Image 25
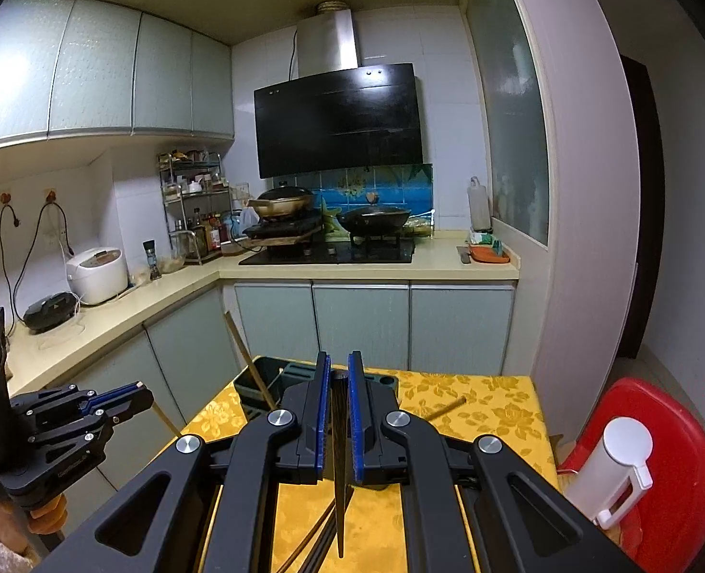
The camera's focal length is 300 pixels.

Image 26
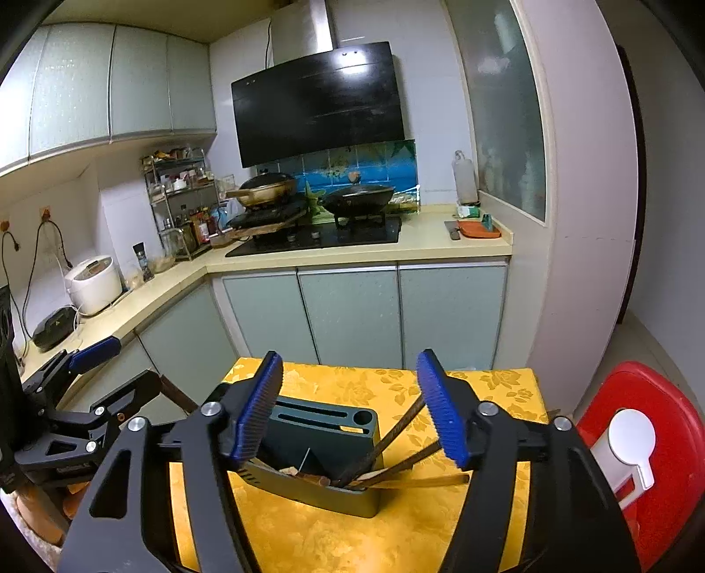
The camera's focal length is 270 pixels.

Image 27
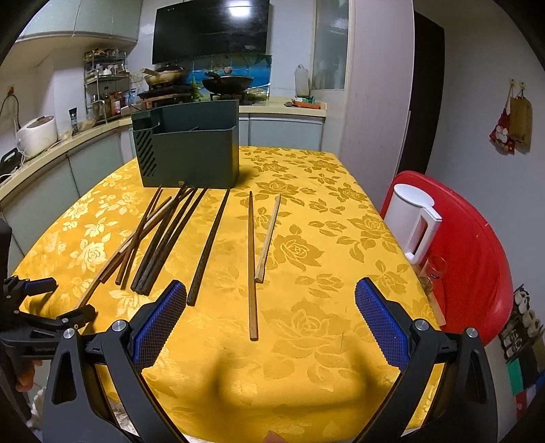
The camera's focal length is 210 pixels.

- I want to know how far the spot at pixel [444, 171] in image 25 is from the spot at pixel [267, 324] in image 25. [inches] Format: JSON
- {"answer_in": 44.0}
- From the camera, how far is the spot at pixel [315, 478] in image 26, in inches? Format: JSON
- {"answer_in": 6.3}
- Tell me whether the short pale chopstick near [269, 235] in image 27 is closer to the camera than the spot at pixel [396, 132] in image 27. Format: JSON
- {"answer": true}
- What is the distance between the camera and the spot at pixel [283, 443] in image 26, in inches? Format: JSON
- {"answer_in": 10.9}
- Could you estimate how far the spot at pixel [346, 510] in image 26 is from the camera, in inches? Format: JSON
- {"answer_in": 9.9}
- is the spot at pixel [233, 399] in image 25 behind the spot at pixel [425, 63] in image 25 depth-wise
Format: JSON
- {"answer": false}
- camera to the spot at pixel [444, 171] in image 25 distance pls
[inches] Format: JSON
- {"answer_in": 53.3}
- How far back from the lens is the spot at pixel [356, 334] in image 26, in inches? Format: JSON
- {"answer_in": 41.3}
